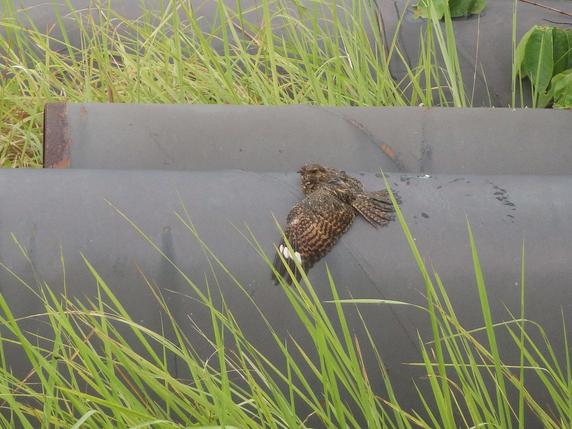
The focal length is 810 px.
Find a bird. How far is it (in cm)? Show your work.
Position in the image: (326, 216)
Edges: (271, 274), (362, 184)
Size in pixels = sqrt((362 - 271)**2 + (274 - 184)**2) = 128 px
Real size ~ 18.5 cm
Depth = focal length * real size / size in pixels = 810 * 18.5 / 128 = 117.1 cm
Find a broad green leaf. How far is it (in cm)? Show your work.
Position in the image: (539, 57)
Edges: (539, 92), (540, 27)
Size in pixels = sqrt((540 - 539)**2 + (92 - 27)**2) = 65 px
Real size ~ 14.1 cm
Depth = focal length * real size / size in pixels = 810 * 14.1 / 65 = 175.7 cm
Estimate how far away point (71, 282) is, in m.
1.113
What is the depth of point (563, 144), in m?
1.419
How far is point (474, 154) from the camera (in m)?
1.412
